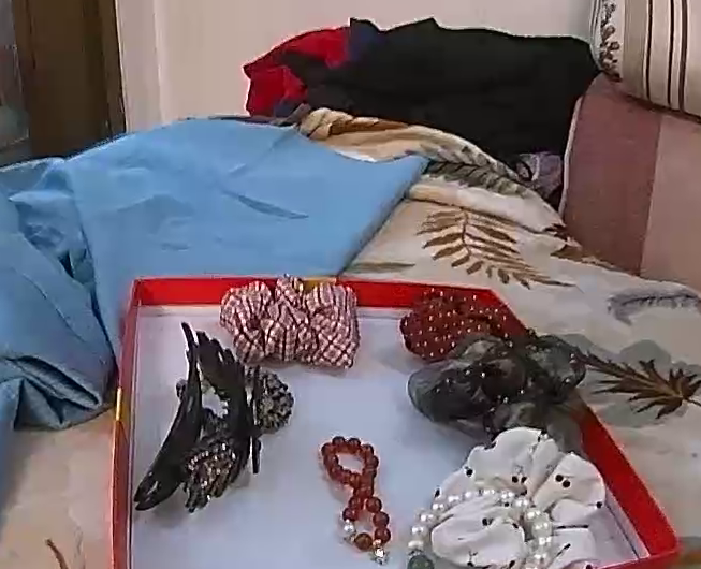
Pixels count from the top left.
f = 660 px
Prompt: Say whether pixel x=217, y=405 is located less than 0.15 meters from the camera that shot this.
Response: nope

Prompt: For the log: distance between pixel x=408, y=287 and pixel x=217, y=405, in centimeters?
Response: approximately 19.0 centimeters

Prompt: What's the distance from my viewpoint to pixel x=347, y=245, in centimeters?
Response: approximately 58.9 centimeters

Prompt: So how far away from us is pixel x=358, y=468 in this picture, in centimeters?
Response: approximately 33.2 centimeters

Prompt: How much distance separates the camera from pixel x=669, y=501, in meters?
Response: approximately 0.346 meters

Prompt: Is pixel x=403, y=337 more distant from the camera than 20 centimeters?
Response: yep

